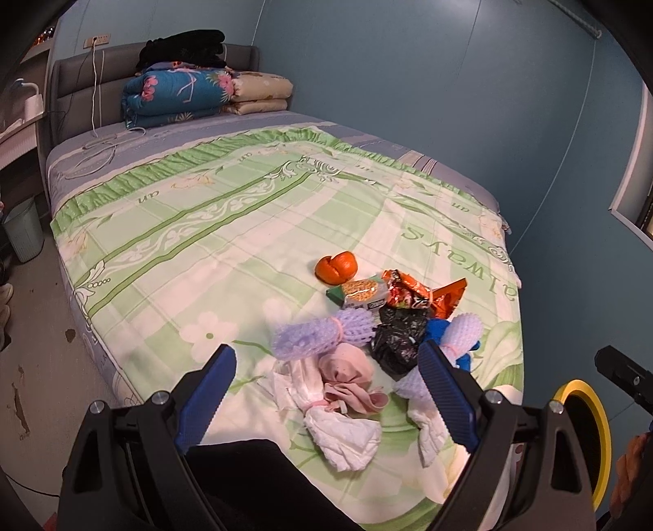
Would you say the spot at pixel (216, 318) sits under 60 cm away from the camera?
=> yes
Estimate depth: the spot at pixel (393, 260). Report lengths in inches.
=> approximately 18.4 in
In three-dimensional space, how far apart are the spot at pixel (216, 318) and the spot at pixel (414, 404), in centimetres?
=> approximately 25.0 cm
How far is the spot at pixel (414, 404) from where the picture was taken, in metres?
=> approximately 0.233 m
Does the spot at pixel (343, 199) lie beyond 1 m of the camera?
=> no
